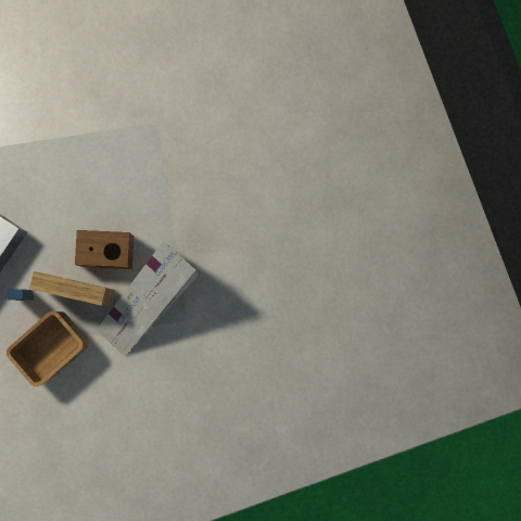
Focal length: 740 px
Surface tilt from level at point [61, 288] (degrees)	0
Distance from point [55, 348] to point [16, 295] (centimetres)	9.5
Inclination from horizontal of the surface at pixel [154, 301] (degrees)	35
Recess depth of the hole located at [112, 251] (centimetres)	3.2
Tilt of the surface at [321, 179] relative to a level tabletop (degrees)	0
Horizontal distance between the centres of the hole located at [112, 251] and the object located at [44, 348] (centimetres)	15.5
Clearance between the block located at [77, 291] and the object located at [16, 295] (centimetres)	1.6
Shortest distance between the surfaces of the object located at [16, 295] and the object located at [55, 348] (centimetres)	3.4
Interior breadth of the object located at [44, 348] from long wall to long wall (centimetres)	5.6
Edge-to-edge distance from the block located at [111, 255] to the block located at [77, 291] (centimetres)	2.0
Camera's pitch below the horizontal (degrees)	85
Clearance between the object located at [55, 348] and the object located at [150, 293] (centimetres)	1.6
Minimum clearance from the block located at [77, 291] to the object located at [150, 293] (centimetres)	0.6
